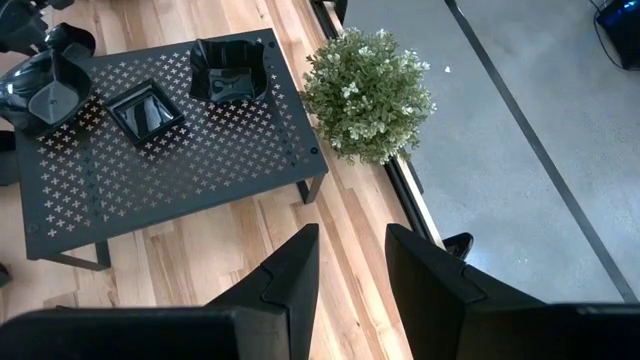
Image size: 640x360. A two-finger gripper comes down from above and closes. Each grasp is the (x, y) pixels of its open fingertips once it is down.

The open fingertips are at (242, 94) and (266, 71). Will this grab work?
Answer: No

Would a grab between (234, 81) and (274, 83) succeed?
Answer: Yes

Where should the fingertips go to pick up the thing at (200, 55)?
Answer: [[233, 81], [275, 78]]

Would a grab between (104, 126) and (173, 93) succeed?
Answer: Yes

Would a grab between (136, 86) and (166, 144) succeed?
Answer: Yes

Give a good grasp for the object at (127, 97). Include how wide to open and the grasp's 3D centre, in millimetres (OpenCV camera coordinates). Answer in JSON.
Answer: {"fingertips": [[113, 136], [179, 100]], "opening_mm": 84, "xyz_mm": [-209, -74, 379]}

